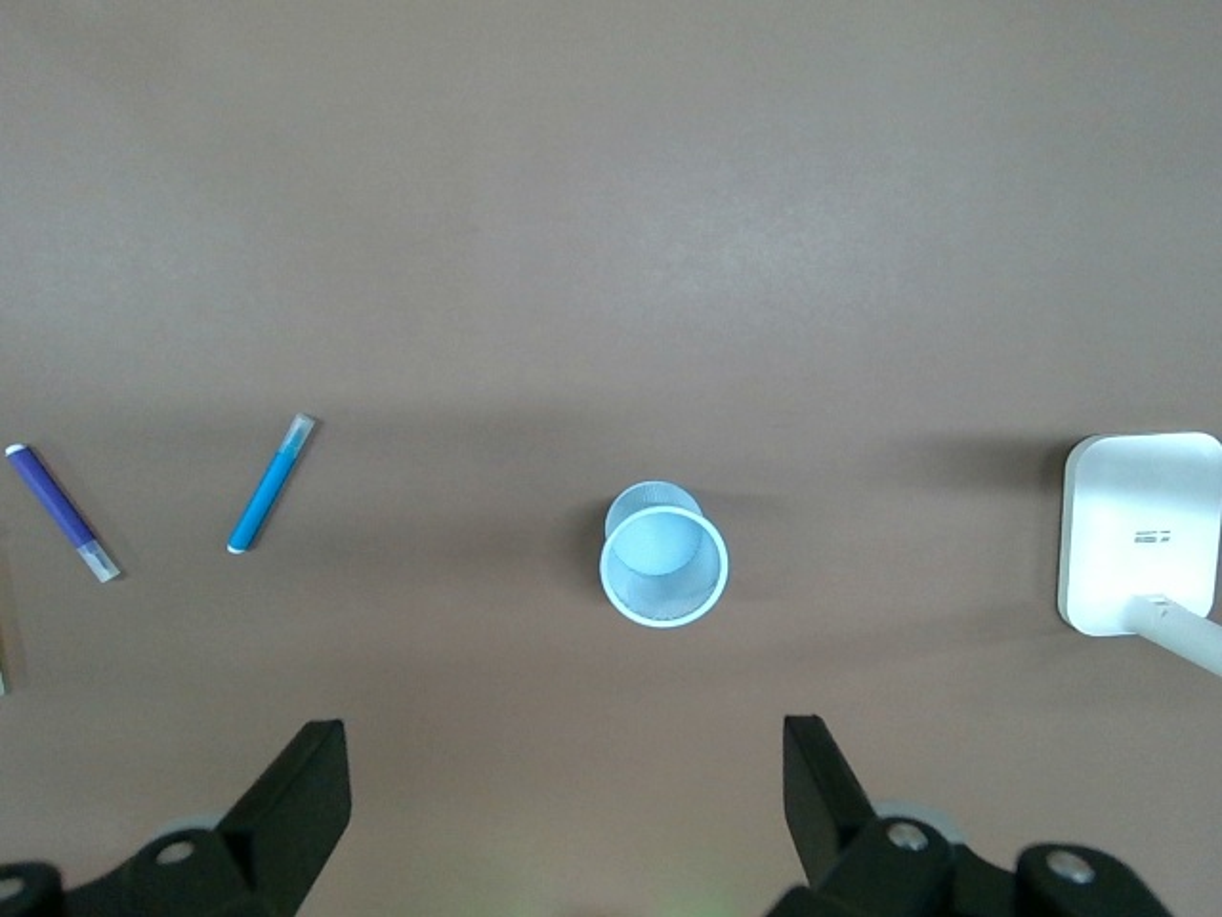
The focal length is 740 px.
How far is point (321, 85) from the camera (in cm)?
55.4
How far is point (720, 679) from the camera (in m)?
0.639
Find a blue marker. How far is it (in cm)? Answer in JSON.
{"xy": [277, 472], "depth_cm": 59.9}
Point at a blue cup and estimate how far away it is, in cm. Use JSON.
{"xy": [663, 568], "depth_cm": 61.4}
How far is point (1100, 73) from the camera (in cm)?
54.2
